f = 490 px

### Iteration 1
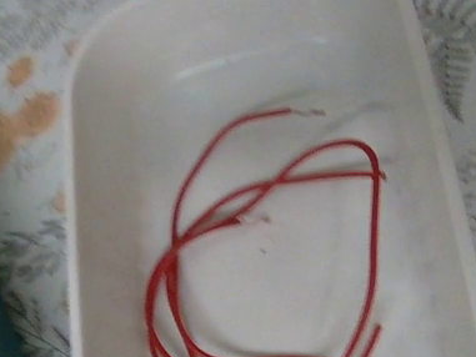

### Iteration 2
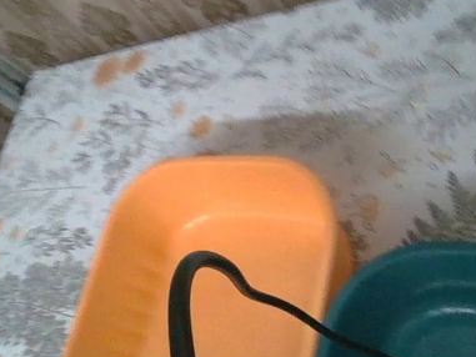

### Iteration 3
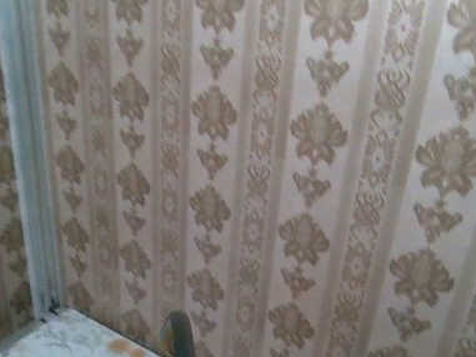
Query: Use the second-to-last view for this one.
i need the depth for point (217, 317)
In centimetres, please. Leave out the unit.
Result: 32.4
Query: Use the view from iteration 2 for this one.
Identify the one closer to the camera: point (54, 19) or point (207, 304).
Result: point (207, 304)
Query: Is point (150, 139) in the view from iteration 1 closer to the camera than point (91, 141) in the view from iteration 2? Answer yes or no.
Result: Yes
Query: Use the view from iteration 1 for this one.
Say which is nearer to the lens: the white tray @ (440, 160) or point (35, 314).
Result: white tray @ (440, 160)
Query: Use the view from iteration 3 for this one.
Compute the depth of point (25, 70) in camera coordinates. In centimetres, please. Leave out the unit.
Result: 76.6
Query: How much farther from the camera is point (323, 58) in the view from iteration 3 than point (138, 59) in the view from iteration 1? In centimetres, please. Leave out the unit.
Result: 26.1
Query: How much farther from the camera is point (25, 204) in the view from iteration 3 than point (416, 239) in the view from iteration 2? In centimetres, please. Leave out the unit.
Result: 55.6
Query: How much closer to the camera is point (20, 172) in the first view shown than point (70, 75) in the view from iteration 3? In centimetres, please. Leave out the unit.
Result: 43.4
